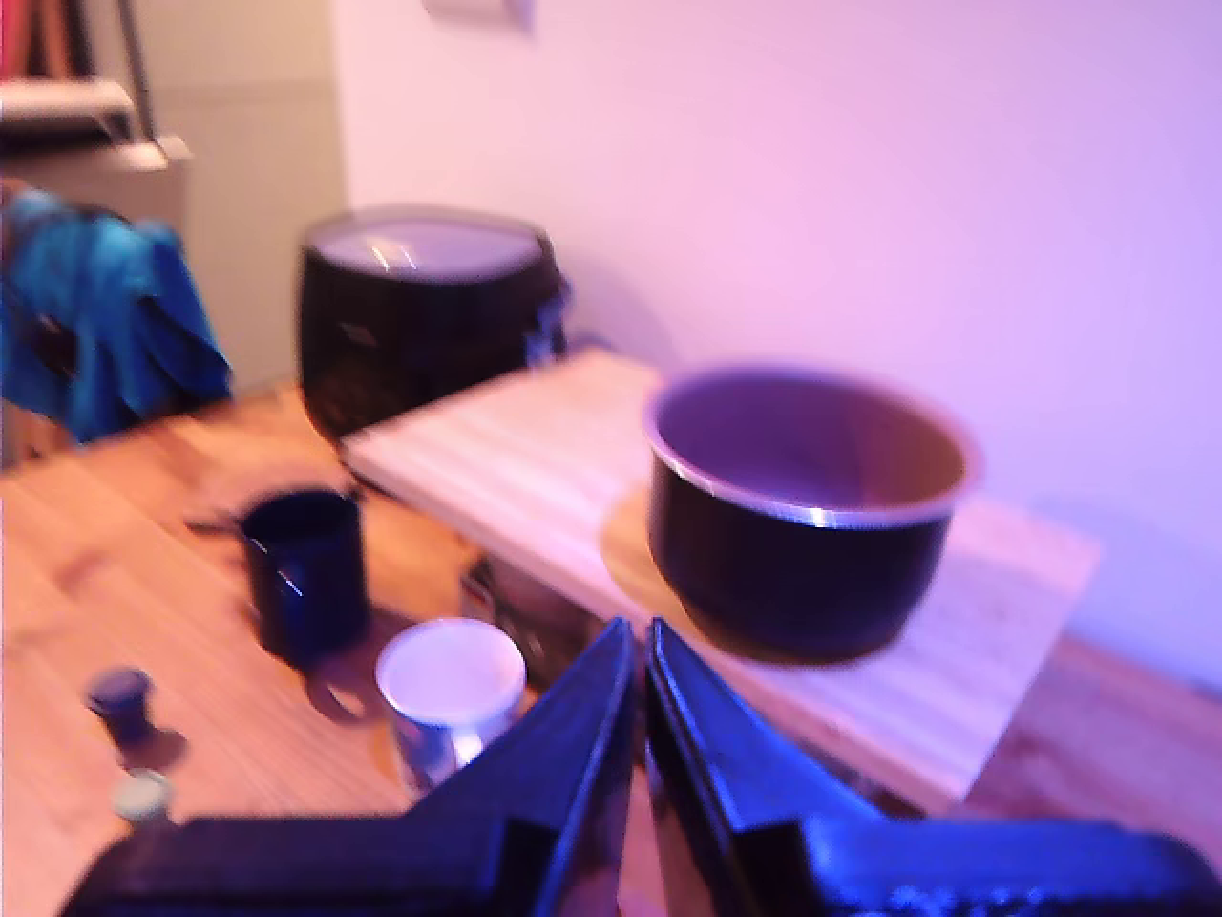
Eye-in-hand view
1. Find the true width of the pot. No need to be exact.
about 6 inches
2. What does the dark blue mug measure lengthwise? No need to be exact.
about 5 inches
